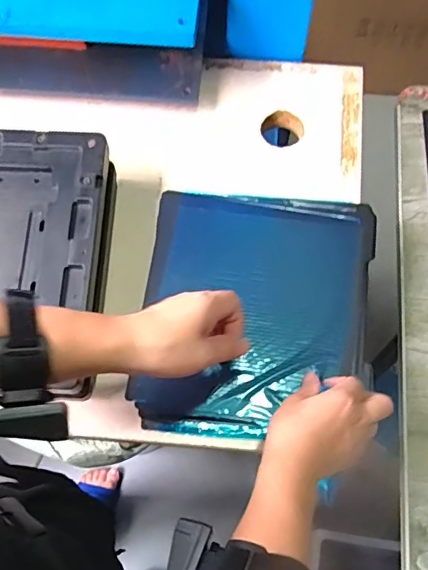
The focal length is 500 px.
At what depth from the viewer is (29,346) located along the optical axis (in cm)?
33.6

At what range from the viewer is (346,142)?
2.100ft

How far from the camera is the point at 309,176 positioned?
637mm

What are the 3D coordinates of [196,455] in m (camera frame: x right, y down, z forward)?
(-0.043, 0.427, 1.160)

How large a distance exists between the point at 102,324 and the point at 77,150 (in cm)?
24.5

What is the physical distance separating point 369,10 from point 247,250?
3.629 ft

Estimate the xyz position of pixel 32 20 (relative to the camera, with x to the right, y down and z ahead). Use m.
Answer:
(-0.186, -0.258, 0.577)

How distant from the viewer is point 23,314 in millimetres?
346

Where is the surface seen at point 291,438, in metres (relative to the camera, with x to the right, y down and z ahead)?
(0.064, 0.129, 0.392)

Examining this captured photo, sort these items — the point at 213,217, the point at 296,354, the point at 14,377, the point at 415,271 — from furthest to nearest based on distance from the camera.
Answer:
the point at 415,271, the point at 213,217, the point at 296,354, the point at 14,377

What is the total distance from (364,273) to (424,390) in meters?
0.160

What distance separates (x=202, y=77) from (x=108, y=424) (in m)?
0.446

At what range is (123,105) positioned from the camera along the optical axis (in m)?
0.675

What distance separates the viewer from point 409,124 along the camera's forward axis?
740mm

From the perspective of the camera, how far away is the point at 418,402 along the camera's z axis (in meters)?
0.562

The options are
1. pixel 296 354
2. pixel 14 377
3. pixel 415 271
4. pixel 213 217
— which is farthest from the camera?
pixel 415 271

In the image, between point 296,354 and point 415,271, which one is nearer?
point 296,354

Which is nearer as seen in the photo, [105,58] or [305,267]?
[305,267]

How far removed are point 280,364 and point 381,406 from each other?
106 mm

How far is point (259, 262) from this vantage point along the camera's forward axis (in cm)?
54.5

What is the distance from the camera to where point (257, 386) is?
1.583ft

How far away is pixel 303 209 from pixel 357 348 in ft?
0.543

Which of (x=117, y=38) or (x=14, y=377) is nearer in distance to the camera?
(x=14, y=377)
